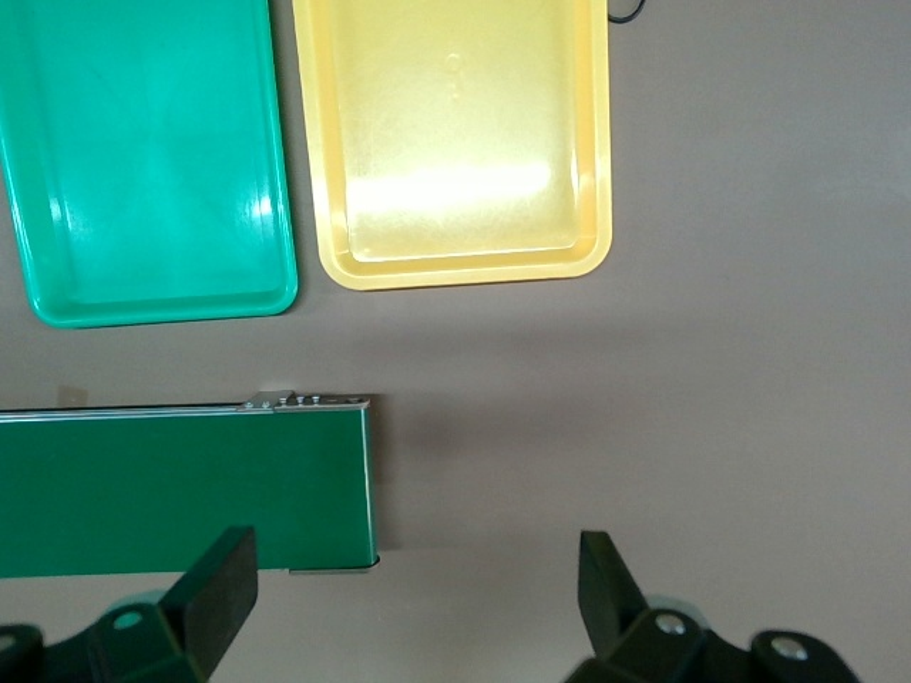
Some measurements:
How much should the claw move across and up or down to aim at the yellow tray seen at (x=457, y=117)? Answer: Right 1.3 centimeters, up 22.6 centimeters
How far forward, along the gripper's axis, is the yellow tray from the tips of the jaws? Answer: Around 36.8 centimeters
